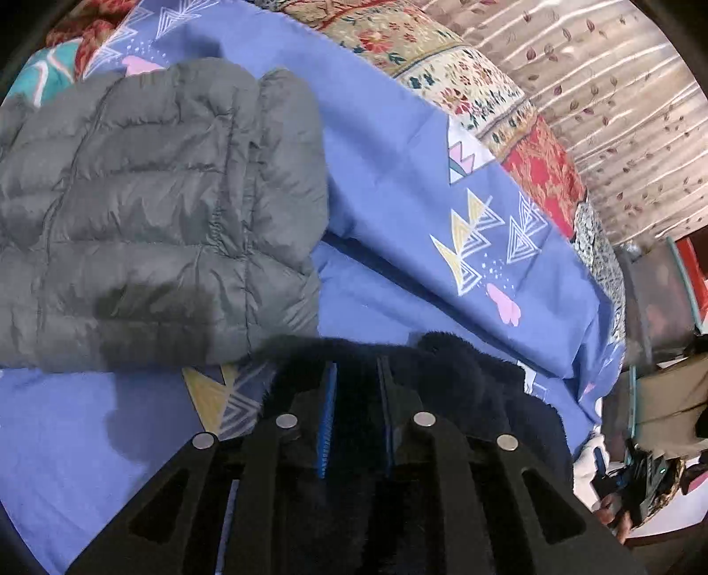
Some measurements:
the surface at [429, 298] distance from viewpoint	32 centimeters.
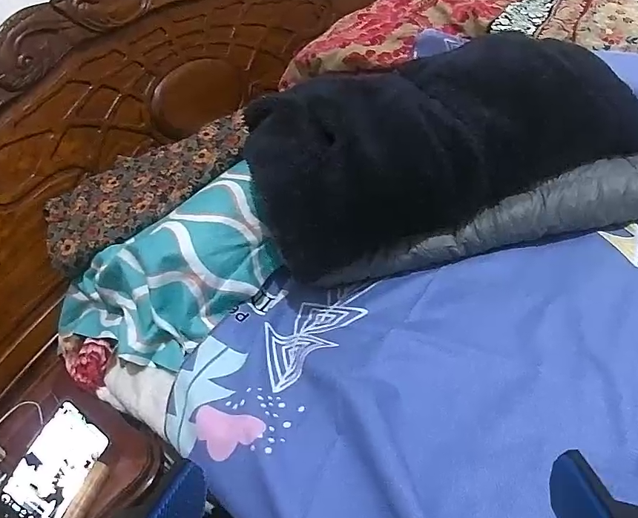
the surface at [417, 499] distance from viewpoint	25 centimeters.
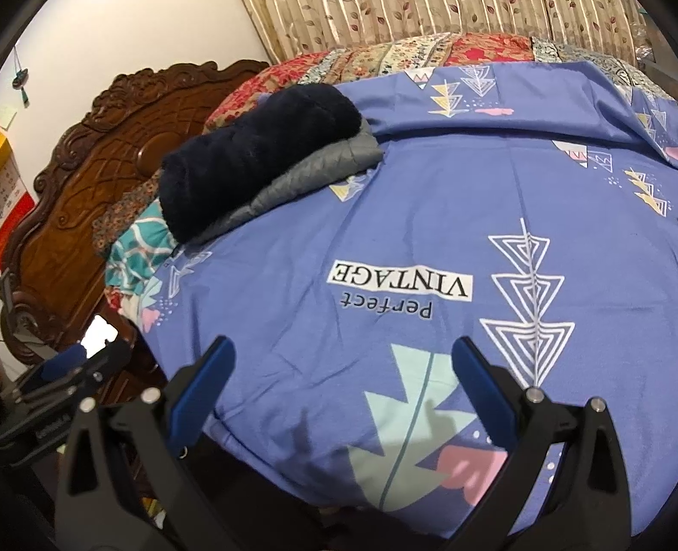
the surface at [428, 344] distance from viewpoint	23 centimeters.
